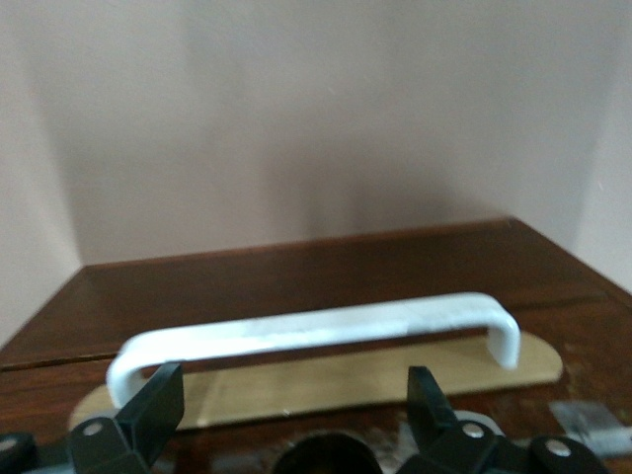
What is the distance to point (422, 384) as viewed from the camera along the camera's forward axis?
13.2 cm

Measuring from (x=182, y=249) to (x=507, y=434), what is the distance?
24.7 cm

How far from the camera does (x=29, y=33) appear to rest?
231mm

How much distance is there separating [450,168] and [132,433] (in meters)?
0.260

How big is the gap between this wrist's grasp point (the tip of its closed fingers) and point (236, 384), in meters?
0.026

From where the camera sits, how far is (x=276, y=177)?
0.281 metres

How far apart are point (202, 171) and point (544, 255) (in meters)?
0.243

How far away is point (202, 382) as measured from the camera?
169 millimetres

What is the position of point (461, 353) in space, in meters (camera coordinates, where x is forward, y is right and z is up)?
(0.173, 0.065, -0.051)

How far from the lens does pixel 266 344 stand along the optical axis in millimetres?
147

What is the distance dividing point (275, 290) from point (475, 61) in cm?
20.4

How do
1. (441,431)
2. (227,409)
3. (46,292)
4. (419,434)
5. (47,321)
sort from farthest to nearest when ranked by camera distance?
(46,292), (47,321), (227,409), (419,434), (441,431)

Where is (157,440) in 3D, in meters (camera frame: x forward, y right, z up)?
(0.128, -0.054, -0.067)

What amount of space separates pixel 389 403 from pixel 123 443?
97mm

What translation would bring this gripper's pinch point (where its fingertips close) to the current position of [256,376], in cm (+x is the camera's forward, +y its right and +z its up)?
(0.6, -1.8, 0.2)

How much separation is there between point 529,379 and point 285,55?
0.227 meters

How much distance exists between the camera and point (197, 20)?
235 mm

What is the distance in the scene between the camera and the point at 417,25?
246 millimetres

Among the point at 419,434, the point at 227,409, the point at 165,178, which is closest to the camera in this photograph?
the point at 419,434

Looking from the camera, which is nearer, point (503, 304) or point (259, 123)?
point (503, 304)

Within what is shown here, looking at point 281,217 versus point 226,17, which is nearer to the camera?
point 226,17

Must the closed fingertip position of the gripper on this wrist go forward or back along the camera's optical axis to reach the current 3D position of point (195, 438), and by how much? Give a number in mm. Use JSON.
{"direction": "back", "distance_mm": 19}

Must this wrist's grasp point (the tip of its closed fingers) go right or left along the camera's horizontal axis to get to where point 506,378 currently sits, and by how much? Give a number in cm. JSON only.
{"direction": "right", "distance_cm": 8.8}

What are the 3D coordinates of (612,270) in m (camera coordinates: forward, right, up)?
(0.339, 0.263, -0.026)

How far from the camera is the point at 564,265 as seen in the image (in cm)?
24.3

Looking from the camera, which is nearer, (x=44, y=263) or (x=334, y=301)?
(x=334, y=301)

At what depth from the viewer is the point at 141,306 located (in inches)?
9.37
